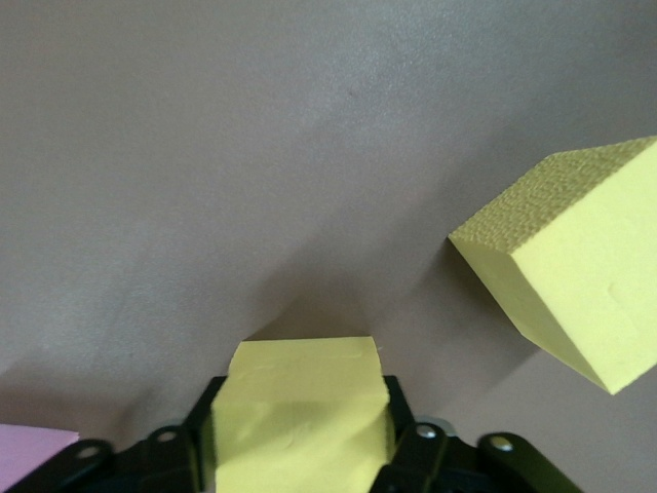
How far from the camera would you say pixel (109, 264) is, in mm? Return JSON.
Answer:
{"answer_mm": 177}
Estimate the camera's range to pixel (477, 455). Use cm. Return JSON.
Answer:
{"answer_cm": 10.5}
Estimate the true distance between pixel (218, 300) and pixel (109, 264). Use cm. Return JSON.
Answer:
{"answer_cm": 5.1}
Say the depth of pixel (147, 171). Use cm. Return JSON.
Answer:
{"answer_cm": 17.2}
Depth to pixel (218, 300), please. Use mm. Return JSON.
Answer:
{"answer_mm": 182}
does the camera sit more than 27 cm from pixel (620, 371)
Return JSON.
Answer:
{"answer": false}
